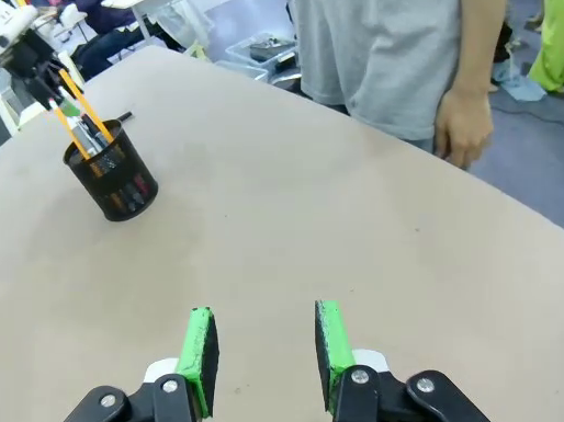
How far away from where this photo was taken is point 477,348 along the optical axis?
0.260 meters

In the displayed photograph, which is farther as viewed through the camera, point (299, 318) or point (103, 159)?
point (103, 159)

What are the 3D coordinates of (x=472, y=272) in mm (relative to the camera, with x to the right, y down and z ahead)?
(160, 49, 305)

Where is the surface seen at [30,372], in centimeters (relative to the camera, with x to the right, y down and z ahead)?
(-26.5, 16.7, 33.6)

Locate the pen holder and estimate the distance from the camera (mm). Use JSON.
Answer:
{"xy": [112, 177], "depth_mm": 423}

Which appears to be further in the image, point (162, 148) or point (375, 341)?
point (162, 148)

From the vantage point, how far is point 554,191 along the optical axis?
4.283ft

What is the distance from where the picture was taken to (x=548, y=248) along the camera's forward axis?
29.9 cm

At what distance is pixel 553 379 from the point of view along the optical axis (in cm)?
22.4

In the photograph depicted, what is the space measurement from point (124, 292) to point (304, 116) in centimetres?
31.2

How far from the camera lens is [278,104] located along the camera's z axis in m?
0.554

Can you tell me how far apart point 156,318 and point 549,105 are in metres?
2.067

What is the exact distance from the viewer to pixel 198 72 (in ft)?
2.325

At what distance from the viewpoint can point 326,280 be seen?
1.104 ft

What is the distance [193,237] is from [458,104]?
0.364 m

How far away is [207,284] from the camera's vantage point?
364 mm

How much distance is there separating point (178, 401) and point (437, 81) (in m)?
0.495

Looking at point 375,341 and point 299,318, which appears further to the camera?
point 299,318
